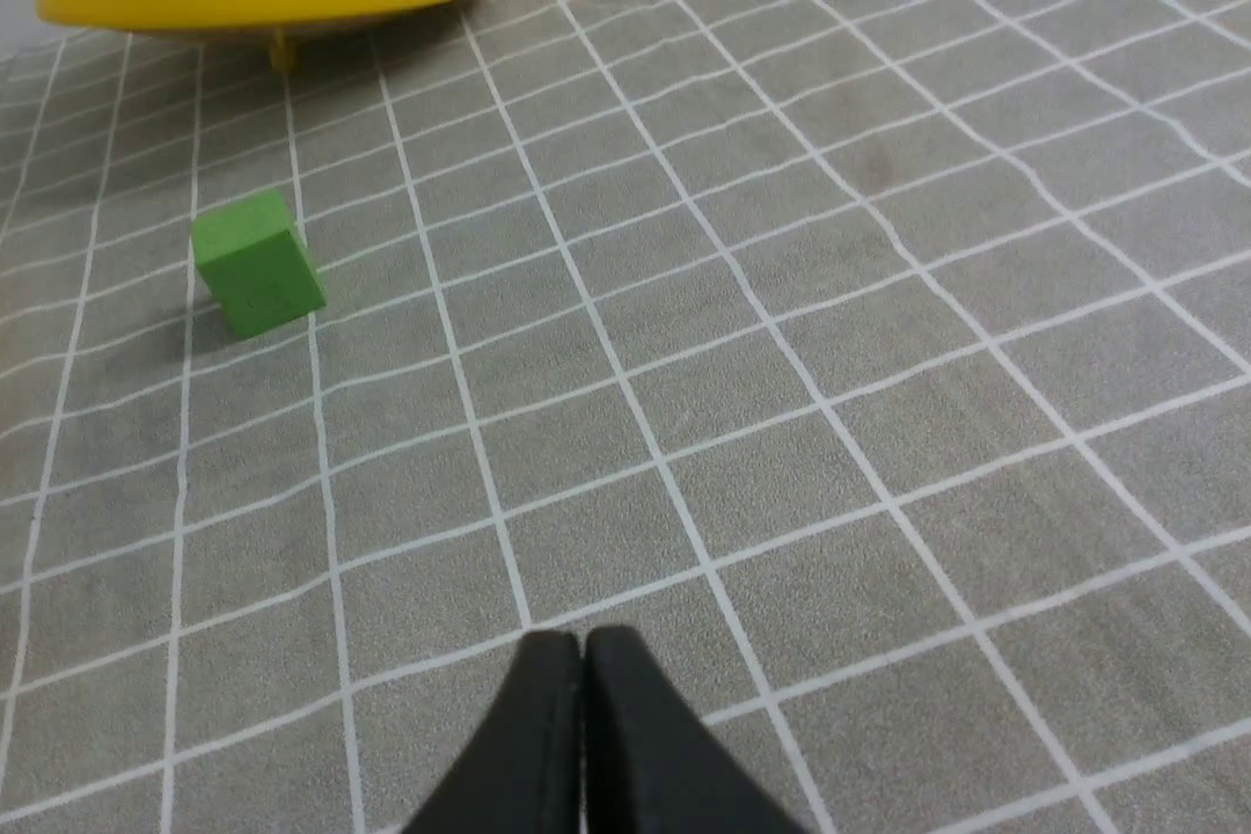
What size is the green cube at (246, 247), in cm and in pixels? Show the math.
Actual span ~ 4.9 cm
Opposite edges: (228, 204), (278, 324)
Apparent span = sqrt((278 - 228)**2 + (324 - 204)**2) = 130 px
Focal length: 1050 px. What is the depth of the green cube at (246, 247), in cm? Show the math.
Distance = focal length * actual span / apparent span = 1050 * 4.9 / 130 = 39.6 cm
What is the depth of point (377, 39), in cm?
57.4
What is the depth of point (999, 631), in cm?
23.5
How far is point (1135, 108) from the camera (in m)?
0.355
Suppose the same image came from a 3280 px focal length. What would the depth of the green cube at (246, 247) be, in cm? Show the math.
Distance = focal length * actual span / apparent span = 3280 * 4.9 / 130 = 123.6 cm
